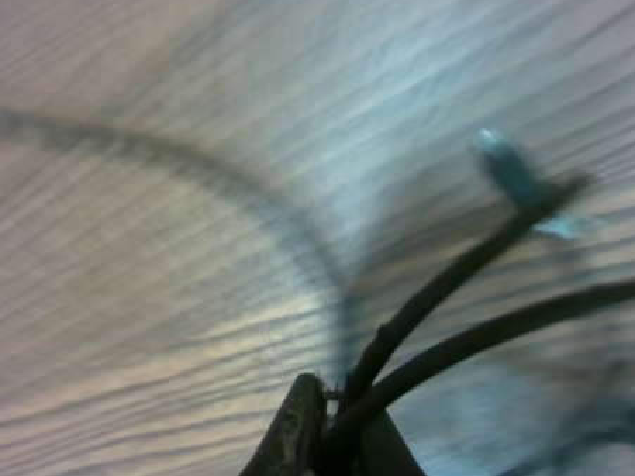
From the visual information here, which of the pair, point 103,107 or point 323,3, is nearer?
point 323,3

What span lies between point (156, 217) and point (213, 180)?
2.9 centimetres

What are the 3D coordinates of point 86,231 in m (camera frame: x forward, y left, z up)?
(0.200, 0.098, 0.003)

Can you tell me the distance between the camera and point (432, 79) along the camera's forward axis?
0.512 feet

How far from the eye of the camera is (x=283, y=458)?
6.1 centimetres

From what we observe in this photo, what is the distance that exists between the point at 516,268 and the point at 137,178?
0.495 ft

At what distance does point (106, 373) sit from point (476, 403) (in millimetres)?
157

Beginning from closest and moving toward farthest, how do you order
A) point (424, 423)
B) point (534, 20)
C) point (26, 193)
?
point (534, 20) < point (424, 423) < point (26, 193)

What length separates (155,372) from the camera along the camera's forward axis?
0.20 m

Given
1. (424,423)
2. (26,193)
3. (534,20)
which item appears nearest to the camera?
(534,20)

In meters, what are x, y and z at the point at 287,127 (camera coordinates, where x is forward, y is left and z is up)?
(0.172, 0.011, 0.041)

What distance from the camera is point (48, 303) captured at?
209 mm

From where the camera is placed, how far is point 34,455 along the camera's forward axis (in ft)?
0.73

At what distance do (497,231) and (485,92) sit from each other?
48 mm

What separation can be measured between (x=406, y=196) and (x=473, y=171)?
0.03 metres

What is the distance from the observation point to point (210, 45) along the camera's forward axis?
0.17m

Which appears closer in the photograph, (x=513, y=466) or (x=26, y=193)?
(x=513, y=466)

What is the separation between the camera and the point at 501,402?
0.16 m

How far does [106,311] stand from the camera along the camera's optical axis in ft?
0.66

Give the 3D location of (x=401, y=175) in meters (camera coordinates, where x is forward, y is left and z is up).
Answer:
(0.163, -0.031, 0.023)

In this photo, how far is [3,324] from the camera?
8.55 inches

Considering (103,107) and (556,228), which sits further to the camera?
(103,107)

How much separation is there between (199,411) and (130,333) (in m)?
0.04
